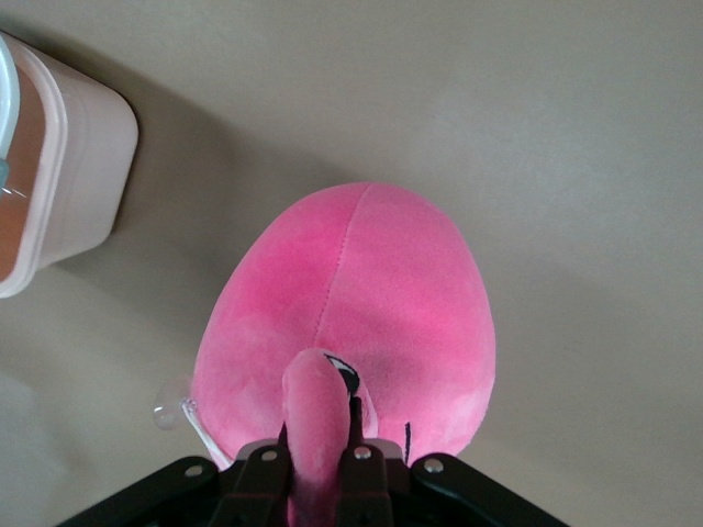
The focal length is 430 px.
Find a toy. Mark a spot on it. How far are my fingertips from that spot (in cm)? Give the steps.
Where the fingertips would meet: at (326, 420), depth: about 16.4 cm
Toy: at (357, 296), depth: about 18.4 cm
Forward = object depth - fingertip depth = 18.4 - 16.4 = 2.0 cm
Right of the fingertips: about 1.2 cm
Down from the fingertips: about -4.6 cm
Straight-line distance = sqrt(forward^2 + right^2 + down^2) = sqrt(2.0^2 + 1.2^2 + (-4.6)^2) = 5.2 cm
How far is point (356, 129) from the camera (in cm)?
43.8
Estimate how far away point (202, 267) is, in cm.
51.0
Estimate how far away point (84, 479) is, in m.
0.634
